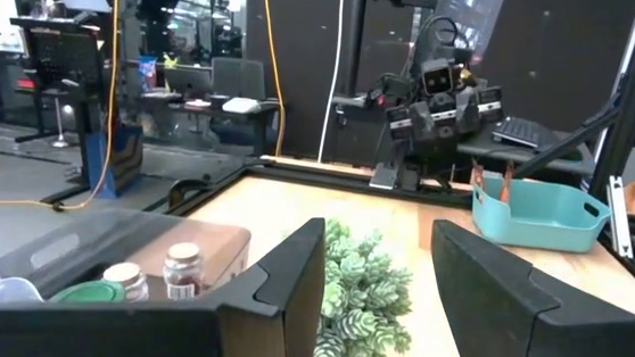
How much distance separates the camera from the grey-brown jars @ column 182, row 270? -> About 0.40 m
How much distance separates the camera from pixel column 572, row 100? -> About 2.68 m
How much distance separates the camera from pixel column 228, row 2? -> About 3.38 m
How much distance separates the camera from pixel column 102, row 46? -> About 2.16 m
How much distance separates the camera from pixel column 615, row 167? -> About 0.65 m
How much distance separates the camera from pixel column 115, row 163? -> About 2.67 m
